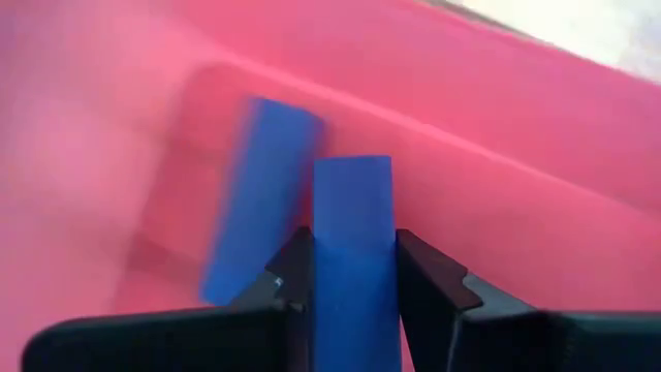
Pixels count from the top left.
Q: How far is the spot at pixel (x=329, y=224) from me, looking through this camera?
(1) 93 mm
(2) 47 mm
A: 1
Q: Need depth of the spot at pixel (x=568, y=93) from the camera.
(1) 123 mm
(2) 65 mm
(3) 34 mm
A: 1
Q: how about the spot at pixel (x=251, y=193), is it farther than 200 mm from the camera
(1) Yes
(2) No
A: 2
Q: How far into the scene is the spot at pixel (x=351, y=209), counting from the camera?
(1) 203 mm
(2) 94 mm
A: 2
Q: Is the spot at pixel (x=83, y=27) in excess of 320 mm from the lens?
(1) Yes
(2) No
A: 2
